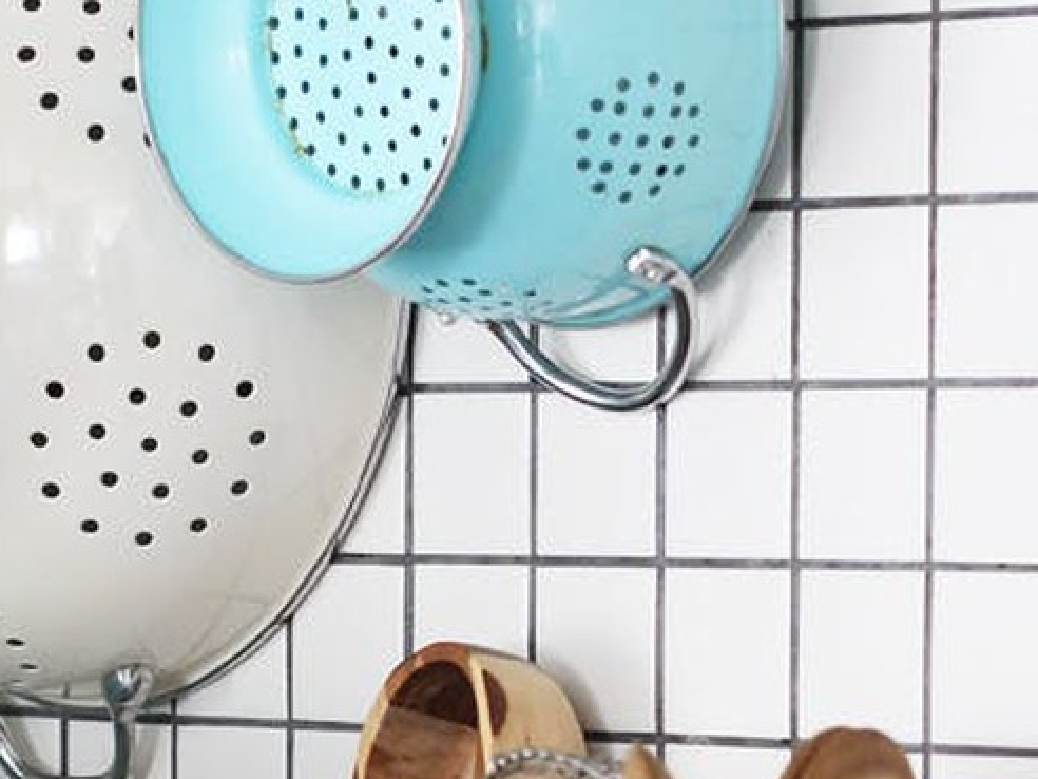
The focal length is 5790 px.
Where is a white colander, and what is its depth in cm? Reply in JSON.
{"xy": [66, 294], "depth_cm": 164.7}
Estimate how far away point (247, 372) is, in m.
1.656
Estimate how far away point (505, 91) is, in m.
1.527
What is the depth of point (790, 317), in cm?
159.7
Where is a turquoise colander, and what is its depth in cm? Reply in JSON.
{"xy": [473, 39], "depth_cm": 150.9}
